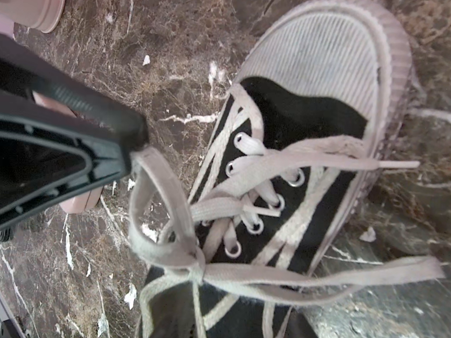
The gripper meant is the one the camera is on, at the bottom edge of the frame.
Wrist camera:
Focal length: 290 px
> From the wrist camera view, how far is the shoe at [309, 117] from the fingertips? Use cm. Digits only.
9.3
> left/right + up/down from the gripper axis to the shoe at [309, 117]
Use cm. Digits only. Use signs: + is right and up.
3.9, 4.2
